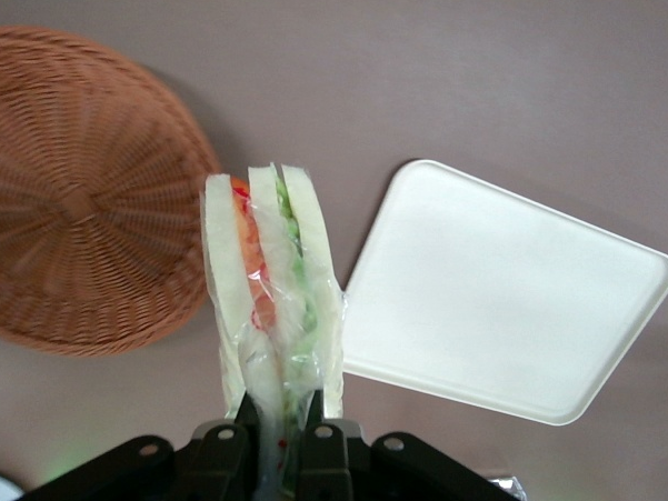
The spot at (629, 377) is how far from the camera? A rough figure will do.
57cm

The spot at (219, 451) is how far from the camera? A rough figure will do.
11cm

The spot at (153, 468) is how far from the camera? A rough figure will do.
10cm

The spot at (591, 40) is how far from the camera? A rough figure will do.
42cm

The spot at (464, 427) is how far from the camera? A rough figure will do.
58cm

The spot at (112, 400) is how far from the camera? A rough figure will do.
51cm

